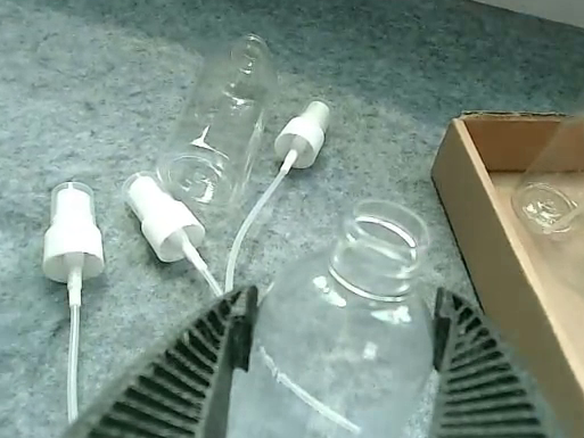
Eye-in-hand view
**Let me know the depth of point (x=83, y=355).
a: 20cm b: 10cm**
a

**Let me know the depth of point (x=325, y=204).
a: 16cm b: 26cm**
b

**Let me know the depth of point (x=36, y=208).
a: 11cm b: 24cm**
b

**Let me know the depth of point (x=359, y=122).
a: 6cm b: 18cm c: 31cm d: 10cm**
c

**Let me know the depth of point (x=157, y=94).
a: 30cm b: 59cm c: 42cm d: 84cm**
a

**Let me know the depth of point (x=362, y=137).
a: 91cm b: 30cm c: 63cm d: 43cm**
b

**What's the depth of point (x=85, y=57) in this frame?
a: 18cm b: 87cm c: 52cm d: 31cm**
d

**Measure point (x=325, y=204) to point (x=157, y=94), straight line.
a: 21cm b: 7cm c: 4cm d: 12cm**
d

